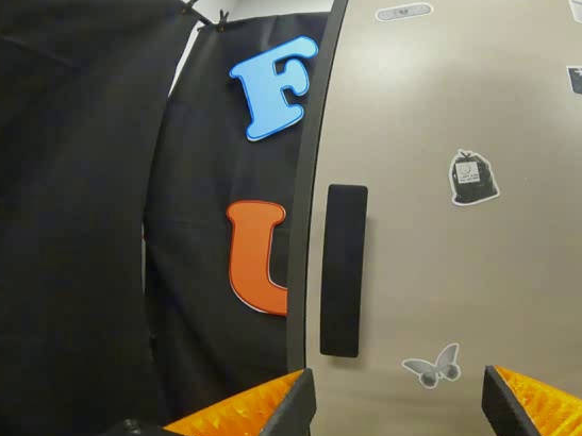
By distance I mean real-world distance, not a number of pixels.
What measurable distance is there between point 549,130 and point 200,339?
0.88 metres

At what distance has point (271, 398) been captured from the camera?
4.72 inches

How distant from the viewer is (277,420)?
0.334 feet

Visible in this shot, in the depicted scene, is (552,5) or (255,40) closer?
(552,5)

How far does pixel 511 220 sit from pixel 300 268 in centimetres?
17.2

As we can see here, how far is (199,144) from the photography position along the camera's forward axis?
89.8 centimetres

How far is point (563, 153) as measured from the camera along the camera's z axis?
21.0 centimetres

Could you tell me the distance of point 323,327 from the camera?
235mm

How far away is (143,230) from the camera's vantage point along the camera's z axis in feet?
2.92

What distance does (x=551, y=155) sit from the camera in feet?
0.70

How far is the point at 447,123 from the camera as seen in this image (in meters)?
0.24

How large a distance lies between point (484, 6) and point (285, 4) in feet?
3.48

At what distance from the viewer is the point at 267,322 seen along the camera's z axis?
0.78m

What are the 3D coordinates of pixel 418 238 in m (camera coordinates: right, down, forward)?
(0.095, 0.018, 0.241)

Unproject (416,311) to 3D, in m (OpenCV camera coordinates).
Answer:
(0.091, 0.081, 0.235)

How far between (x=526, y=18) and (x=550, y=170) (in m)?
0.20

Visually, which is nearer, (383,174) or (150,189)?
(383,174)

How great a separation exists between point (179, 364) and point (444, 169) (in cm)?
90.0

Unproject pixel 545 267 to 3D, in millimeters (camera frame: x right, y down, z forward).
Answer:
(193, 45, 207)

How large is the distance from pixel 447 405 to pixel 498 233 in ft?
0.56

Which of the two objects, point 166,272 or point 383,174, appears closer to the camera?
point 383,174
